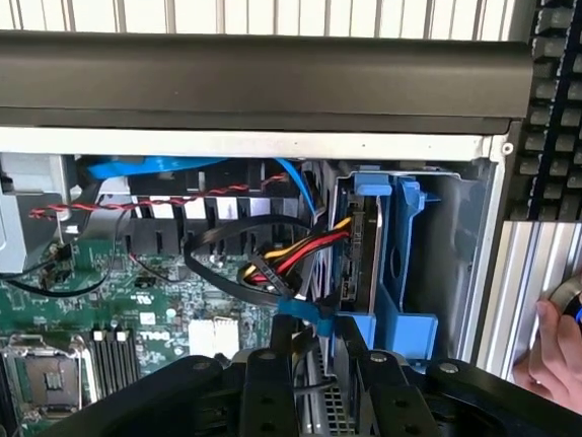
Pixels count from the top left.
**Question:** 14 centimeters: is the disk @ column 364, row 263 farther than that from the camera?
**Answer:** yes

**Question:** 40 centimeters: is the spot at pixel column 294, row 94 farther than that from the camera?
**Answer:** no

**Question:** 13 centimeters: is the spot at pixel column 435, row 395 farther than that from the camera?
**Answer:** no

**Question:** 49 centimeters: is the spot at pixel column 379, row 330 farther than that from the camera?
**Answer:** no

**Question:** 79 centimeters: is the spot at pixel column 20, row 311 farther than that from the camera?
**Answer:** no

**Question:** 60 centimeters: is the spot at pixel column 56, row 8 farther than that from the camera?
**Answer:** no

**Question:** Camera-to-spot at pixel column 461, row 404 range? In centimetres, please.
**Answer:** About 9.6 centimeters from the camera.

